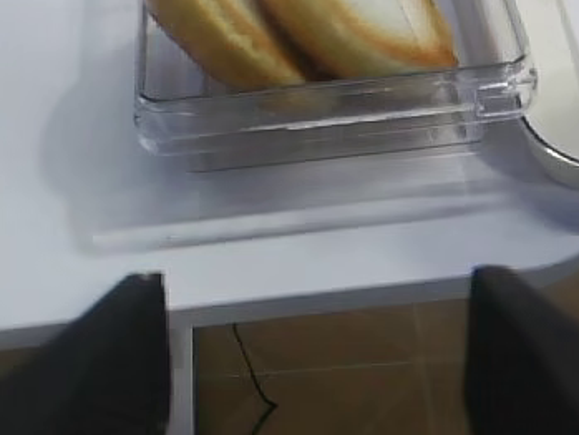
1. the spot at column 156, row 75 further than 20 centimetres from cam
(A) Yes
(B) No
A
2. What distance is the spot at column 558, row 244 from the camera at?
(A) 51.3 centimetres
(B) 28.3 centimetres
B
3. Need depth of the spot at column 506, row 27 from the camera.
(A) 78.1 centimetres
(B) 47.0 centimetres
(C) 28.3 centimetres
C
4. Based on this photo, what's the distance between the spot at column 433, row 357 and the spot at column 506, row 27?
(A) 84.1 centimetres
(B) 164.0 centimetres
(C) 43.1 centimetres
A
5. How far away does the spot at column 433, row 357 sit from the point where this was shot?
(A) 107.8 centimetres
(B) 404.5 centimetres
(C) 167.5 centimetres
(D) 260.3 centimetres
A
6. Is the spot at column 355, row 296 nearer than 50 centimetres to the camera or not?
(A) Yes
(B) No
A
